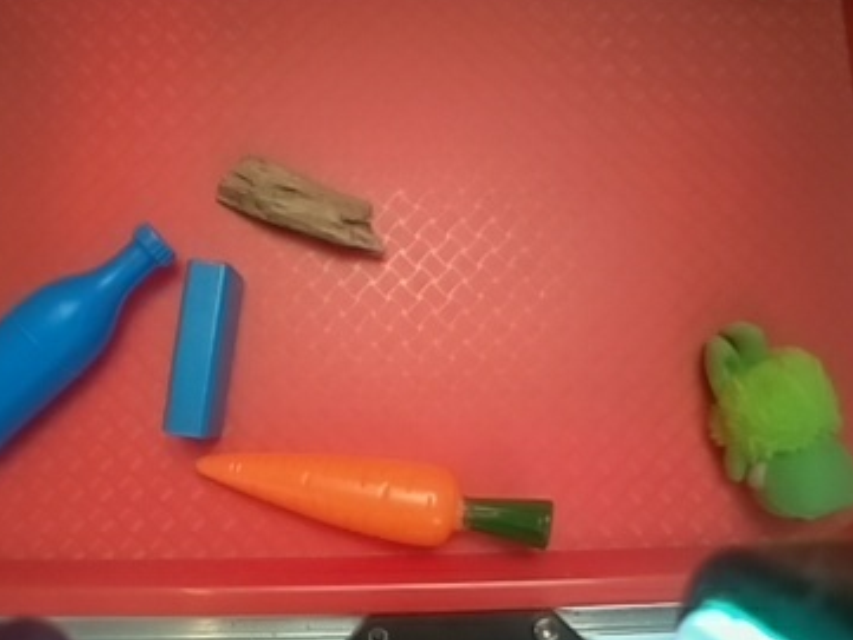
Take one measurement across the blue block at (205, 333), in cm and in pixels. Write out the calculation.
Actual size ≈ 6.3 cm
Edge pixels: (191, 440), (216, 262)
Size in pixels = sqrt((216 - 191)^2 + (440 - 262)^2) = 180 px
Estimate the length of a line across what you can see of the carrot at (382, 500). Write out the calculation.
Actual size ≈ 11.9 cm
Edge pixels: (221, 482), (550, 519)
Size in pixels = sqrt((550 - 221)^2 + (519 - 482)^2) = 331 px
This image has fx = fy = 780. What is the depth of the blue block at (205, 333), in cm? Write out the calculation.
Distance = focal length * actual size / size in pixels = 780 * 6.3 / 180 = 27.3 cm
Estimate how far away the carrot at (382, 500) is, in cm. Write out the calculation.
Distance = focal length * actual size / size in pixels = 780 * 11.9 / 331 = 28.0 cm
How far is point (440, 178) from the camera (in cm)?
31.0
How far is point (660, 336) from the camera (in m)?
0.306
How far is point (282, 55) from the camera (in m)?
0.314
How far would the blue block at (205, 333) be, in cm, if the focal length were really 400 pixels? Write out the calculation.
Distance = focal length * actual size / size in pixels = 400 * 6.3 / 180 = 14.0 cm
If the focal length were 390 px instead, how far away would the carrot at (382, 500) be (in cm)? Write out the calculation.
Distance = focal length * actual size / size in pixels = 390 * 11.9 / 331 = 14.0 cm
